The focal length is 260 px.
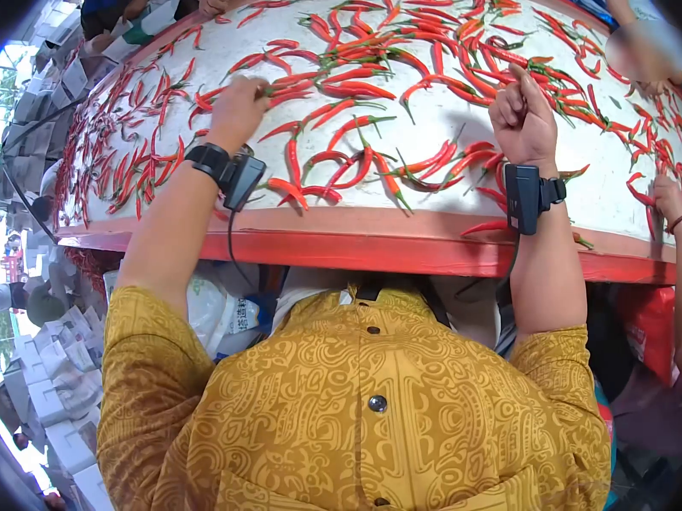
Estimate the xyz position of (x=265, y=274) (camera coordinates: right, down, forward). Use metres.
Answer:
(-0.210, 0.053, 0.711)

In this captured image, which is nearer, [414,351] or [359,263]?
[414,351]

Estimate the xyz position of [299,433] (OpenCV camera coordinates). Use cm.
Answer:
(-2.8, 11.7, 14.2)

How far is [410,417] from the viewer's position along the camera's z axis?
14.8 cm

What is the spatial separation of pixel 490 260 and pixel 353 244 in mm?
176

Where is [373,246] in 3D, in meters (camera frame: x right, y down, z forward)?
(0.039, -0.011, 0.320)

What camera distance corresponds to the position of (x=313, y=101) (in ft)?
1.123

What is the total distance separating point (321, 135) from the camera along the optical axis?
0.342 m

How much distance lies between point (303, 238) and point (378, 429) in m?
0.244

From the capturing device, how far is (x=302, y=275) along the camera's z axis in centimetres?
47.7

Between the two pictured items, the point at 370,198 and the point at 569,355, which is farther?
the point at 370,198

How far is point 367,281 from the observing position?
0.421 metres

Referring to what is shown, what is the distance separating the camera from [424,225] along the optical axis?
31.5cm

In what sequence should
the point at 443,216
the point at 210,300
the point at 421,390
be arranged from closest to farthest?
1. the point at 421,390
2. the point at 443,216
3. the point at 210,300

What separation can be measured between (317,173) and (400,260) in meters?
0.161

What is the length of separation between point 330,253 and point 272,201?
0.116 m

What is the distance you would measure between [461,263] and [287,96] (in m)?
0.349

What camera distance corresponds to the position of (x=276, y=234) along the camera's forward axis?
337mm

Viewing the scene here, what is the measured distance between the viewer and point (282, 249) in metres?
0.335

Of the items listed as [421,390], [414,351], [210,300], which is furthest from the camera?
[210,300]

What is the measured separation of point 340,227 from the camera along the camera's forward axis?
0.336m

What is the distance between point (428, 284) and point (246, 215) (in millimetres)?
310

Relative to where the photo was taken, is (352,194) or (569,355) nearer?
(569,355)
